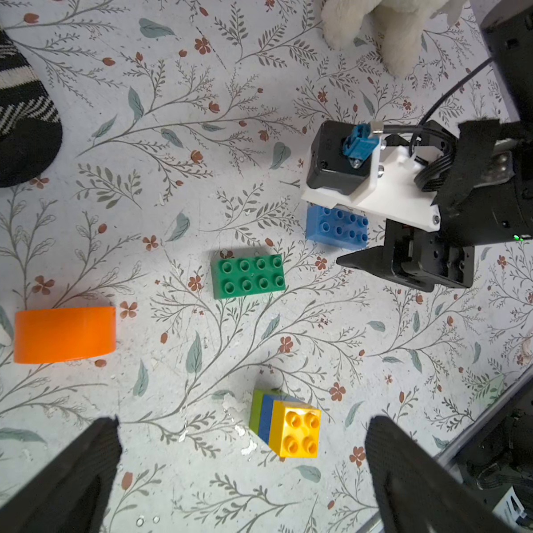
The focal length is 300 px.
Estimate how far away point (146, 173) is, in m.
0.256
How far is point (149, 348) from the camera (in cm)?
24.1
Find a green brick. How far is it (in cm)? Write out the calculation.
Position in the image: (242, 276)
Opposite edges: (212, 280), (283, 272)
Span in pixels = √((283 − 212)² + (280 − 272)²) = 71 px
True span ≈ 6.5 cm
Distance = focal length × true span / span in pixels = 300 × 6.5 / 71 = 27.5 cm
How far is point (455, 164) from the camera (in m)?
0.166
